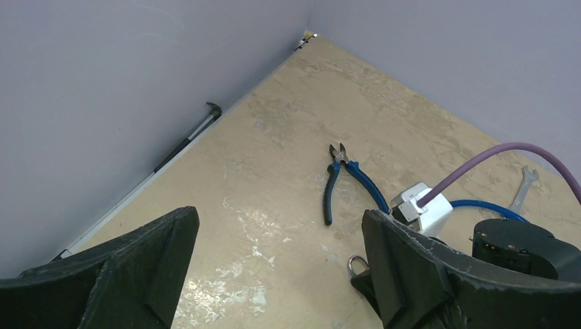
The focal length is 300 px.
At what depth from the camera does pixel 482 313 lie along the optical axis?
0.187 feet

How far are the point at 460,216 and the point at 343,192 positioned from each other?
0.719ft

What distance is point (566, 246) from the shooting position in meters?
0.22

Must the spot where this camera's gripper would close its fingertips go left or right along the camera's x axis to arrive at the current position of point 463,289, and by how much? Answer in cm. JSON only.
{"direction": "right", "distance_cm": 4.5}

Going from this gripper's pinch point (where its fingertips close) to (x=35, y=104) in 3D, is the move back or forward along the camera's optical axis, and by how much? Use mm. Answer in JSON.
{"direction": "forward", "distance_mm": 121}

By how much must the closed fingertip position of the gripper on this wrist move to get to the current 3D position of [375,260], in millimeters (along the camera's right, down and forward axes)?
(43, 16, -21)

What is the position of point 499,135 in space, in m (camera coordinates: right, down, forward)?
(0.449, -0.069, 0.639)

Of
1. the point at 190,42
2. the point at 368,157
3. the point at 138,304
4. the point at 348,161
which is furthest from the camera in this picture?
the point at 368,157

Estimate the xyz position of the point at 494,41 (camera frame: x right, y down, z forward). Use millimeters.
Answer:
(363, -229, 530)

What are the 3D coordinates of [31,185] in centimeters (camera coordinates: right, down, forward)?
(-28.3, 2.0, 31.3)

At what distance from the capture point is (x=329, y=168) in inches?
19.95

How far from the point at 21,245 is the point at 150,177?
16.6 centimetres

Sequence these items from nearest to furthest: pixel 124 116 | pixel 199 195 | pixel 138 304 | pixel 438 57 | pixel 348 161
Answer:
1. pixel 138 304
2. pixel 124 116
3. pixel 199 195
4. pixel 348 161
5. pixel 438 57

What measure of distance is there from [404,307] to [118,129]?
396mm

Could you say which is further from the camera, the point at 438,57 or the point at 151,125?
the point at 438,57

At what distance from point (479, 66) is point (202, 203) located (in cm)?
57.5

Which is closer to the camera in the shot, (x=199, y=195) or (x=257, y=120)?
(x=199, y=195)

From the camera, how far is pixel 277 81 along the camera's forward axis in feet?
1.97

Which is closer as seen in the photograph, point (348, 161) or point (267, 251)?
point (267, 251)

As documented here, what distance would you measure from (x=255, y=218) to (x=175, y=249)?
0.33m

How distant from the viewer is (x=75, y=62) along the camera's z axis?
27.8 centimetres

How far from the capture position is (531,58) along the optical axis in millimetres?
517

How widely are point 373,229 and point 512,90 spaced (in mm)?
610

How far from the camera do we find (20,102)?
25.7 cm

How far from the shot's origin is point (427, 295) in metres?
0.08

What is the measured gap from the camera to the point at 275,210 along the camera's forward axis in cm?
46.0

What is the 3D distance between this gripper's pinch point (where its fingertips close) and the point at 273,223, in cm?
30.7
